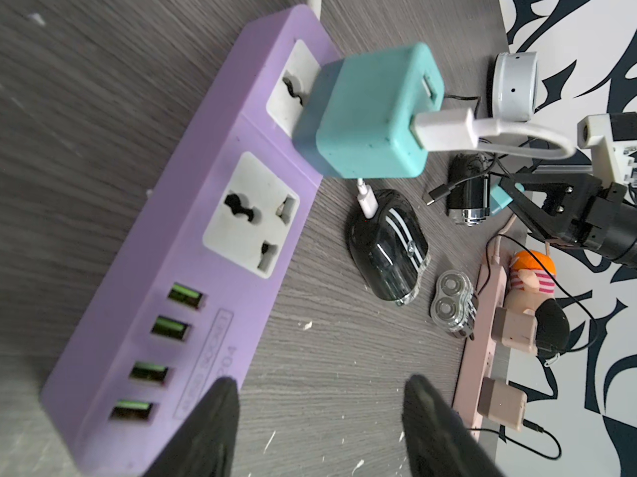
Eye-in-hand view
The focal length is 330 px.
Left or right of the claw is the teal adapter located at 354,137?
For the teal adapter located at 354,137, it's right.
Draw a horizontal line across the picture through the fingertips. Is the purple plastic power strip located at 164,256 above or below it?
The purple plastic power strip located at 164,256 appears above the fingertips in the picture.
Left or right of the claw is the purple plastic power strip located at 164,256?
For the purple plastic power strip located at 164,256, it's left.
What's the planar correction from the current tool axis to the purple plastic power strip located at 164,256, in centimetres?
The alignment correction needed for the purple plastic power strip located at 164,256 in the gripper frame is 4.3 cm to the left and 3.3 cm up.
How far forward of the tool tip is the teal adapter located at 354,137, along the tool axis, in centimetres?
Looks like 4.6 cm.
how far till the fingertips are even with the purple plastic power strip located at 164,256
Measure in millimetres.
About 18 mm, forward only.
